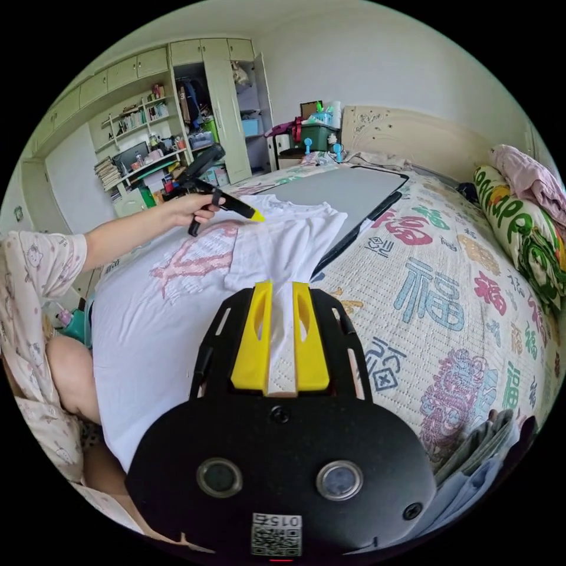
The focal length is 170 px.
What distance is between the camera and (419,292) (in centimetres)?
33.7

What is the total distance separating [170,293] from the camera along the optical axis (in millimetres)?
417

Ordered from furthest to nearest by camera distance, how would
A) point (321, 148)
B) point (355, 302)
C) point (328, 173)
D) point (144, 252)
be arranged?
point (321, 148)
point (328, 173)
point (144, 252)
point (355, 302)

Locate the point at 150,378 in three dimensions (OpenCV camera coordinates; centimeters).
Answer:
(-28.8, 19.2, 25.9)

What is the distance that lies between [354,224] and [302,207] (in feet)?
0.808

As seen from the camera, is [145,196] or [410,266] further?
[145,196]

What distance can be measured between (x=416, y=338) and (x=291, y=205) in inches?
26.53

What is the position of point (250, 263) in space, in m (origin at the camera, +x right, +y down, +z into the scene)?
(-0.089, -0.074, 0.450)

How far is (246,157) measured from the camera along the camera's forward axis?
3038 millimetres

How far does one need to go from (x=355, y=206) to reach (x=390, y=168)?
5.372ft

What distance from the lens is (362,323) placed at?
0.311 metres

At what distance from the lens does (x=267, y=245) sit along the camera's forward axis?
496mm

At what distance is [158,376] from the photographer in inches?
10.37

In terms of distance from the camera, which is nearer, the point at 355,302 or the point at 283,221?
the point at 355,302

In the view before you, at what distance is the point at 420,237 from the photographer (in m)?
0.479

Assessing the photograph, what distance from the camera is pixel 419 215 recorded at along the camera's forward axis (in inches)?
23.75

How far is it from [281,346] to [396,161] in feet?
8.150

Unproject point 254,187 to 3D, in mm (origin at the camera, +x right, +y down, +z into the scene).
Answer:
(-218, -797, 1139)

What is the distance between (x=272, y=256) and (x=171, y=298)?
1.014ft

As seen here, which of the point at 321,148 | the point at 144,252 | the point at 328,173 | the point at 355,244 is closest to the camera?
the point at 355,244

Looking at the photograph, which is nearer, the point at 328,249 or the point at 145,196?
the point at 328,249

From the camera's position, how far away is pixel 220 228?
0.630 metres

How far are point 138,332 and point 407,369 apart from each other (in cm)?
63.3
